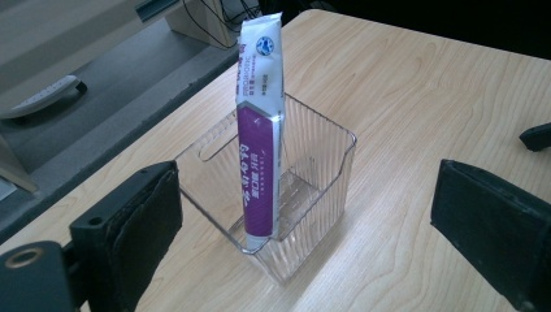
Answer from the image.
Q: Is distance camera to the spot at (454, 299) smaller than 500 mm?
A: Yes
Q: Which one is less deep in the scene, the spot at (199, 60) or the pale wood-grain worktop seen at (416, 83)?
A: pale wood-grain worktop seen at (416, 83)
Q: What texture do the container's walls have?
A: Fine vertical ribs
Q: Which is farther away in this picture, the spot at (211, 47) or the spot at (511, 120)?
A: spot at (211, 47)
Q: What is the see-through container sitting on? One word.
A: Table
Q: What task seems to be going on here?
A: The gripper seems to be putting a tube into a clear bin or taking it out.
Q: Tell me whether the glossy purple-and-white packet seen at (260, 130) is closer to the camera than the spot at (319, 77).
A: Yes
